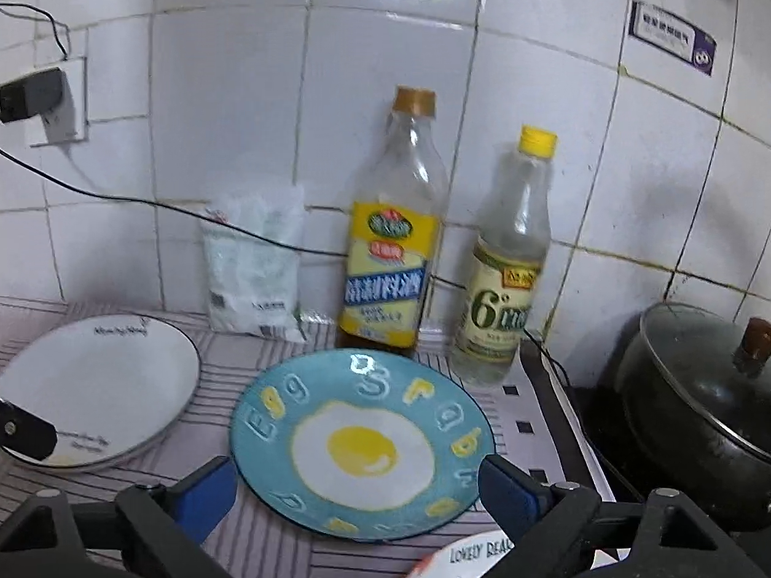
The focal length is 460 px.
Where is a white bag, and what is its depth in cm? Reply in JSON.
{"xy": [256, 263], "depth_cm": 41.1}
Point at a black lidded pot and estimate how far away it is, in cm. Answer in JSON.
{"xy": [720, 408], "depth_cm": 27.8}
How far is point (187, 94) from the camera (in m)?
0.359
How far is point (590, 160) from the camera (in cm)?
38.7
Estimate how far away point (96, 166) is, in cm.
39.7
